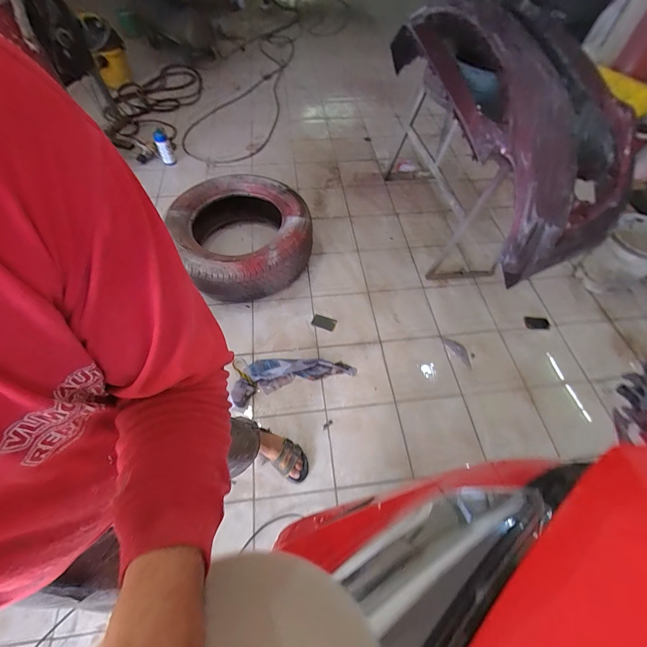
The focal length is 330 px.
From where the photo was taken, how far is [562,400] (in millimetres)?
1417

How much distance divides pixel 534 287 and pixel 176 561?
2.029 metres

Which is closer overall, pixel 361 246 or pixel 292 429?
pixel 292 429

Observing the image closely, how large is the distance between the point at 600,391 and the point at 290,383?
4.540 feet

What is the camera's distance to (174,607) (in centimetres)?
16.6

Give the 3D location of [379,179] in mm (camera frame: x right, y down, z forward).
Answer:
(362, -929, 2110)

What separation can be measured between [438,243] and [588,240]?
67.4cm

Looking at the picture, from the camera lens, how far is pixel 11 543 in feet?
0.833

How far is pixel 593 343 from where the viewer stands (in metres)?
1.691

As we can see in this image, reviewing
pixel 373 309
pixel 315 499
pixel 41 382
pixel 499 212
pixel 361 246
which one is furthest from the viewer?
pixel 499 212

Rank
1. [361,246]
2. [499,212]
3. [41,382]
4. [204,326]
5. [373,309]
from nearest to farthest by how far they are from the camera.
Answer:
[41,382] → [204,326] → [373,309] → [361,246] → [499,212]

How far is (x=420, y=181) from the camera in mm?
2134

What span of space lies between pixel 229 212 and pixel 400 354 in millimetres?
1206

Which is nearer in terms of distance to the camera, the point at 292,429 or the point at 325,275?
the point at 292,429

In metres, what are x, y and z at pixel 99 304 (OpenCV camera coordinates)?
(-0.136, -0.012, 0.199)

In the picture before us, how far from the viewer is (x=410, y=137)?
191.3 cm

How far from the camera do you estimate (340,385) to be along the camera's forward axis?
1.411 metres

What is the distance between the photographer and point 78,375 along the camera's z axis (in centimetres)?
22.4

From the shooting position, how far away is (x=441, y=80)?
4.149ft

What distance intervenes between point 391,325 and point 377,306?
127 millimetres

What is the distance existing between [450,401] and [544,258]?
0.700m

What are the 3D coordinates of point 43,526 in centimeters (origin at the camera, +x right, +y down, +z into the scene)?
(-23.6, 17.2, 27.7)

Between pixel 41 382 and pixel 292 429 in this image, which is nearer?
pixel 41 382
